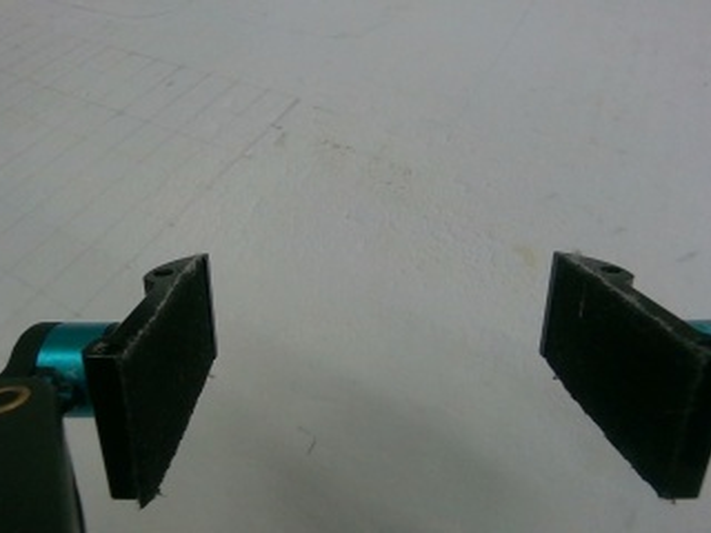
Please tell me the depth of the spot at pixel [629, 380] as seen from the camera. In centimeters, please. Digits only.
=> 8
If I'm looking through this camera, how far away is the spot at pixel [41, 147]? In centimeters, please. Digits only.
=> 22
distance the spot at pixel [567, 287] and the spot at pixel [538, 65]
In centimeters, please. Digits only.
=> 20
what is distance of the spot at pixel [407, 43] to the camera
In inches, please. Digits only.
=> 11
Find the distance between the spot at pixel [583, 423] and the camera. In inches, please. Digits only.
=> 5
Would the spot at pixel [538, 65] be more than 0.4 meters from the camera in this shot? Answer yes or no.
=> no
